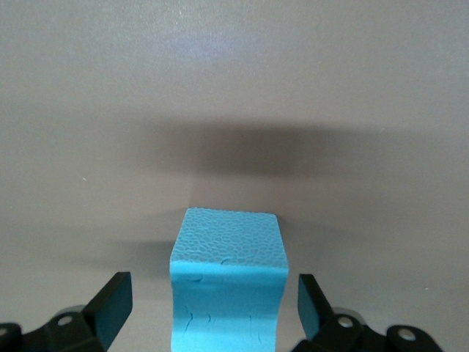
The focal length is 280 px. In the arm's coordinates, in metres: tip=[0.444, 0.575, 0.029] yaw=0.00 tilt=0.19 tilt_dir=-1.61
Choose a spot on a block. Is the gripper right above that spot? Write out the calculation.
Block: pixel (229, 264)
Spot straight below the gripper: (217, 280)
Offset right in the image ≈ 0.007 m
Offset up in the image ≈ 0.024 m
Image right, in the arm's axes = (cos(yaw), sin(yaw)) = (cos(0.00), sin(0.00)) = (1.000, 0.000)
Image up, in the arm's axes = (-sin(yaw), cos(yaw)) = (0.000, 1.000)
Move = offset right * image right + offset up * image up = 0.007 * (1.000, 0.000) + 0.024 * (0.000, 1.000) = (0.007, 0.024) m
Goal = tip + move = (0.444, 0.575) + (0.007, 0.024) = (0.451, 0.599) m
Length of the move = sqrt(0.007^2 + 0.024^2) = 0.025 m
Lined up (within 0.02 m)? 0.025 >= 0.02, so no
